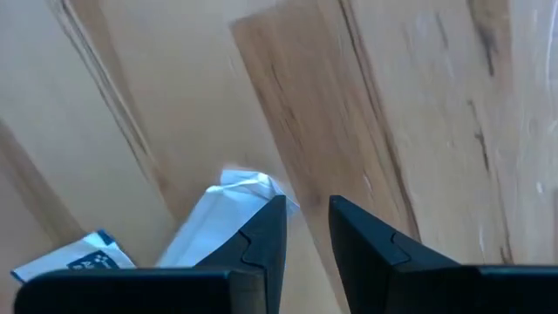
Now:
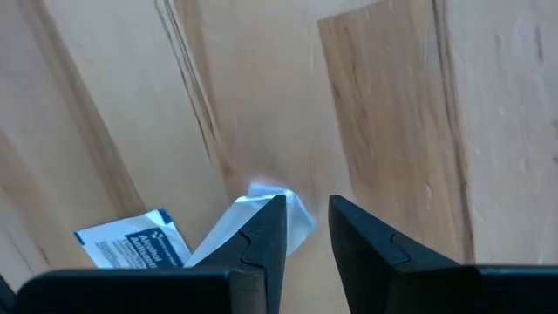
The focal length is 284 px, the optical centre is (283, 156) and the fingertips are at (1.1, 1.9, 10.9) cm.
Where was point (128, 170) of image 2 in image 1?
[58, 196]
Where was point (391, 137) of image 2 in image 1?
[321, 131]
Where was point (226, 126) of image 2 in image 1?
[155, 139]
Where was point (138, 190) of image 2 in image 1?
[73, 215]
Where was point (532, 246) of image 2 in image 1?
[469, 229]
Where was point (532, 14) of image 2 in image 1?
[430, 5]
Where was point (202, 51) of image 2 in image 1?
[118, 66]
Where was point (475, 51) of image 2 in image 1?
[386, 41]
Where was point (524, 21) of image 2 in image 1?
[424, 9]
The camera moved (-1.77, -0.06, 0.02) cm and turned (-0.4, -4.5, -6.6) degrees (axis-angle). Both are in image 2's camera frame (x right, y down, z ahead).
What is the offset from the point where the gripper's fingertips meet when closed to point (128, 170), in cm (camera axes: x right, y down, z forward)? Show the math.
Match in image 1: (58, 196)
Lens distortion: small
With the camera's turn undone = (58, 196) rotated by (0.4, 4.5, 6.6) degrees = (90, 168)
Disparity in x = 90 - 128 = -38 px
Pixels from centre = 90 - 283 = -193 px
Depth = (focal length * move right - pixels from centre * move ahead) / disparity = (284 * (-1.77) - (-193) * 0.02) / (-38) = (-502.68 - (-3.86)) / (-38) = -498.82 / (-38) = 13.1 cm
Right of the camera = (x - centre x) * depth / focal length = (128 - 283) * 13.1 / 284 = -7.1 cm
Down from the camera = (y - centre y) * depth / focal length = (170 - 156) * 13.1 / 284 = 0.6 cm
Offset = (right, down, depth) - fingertips = (-7.1, 0.6, 13.1) - (1.1, 1.9, 10.9) = (-8.2, -1.3, 2.2) cm
If I closed now, would that point be between the fingertips? no
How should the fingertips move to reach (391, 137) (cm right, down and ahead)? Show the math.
Match in image 1: (321, 131)
Lens distortion: small
With the camera's turn undone = (321, 131) rotated by (0.4, 4.5, 6.6) degrees = (347, 135)
Disparity in x = 347 - 391 = -44 px
Pixels from centre = 347 - 283 = 64 px
Depth = (focal length * move right - pixels from centre * move ahead) / disparity = (284 * (-1.77) - 64 * 0.02) / (-44) = (-502.68 - 1.28) / (-44) = -503.96 / (-44) = 11.5 cm
Right of the camera = (x - centre x) * depth / focal length = (391 - 283) * 11.5 / 284 = 4.4 cm
Down from the camera = (y - centre y) * depth / focal length = (137 - 156) * 11.5 / 284 = -0.8 cm
Offset = (right, down, depth) - fingertips = (4.4, -0.8, 11.5) - (1.1, 1.9, 10.9) = (3.3, -2.7, 0.6) cm
If I closed now, would that point be between the fingertips? no
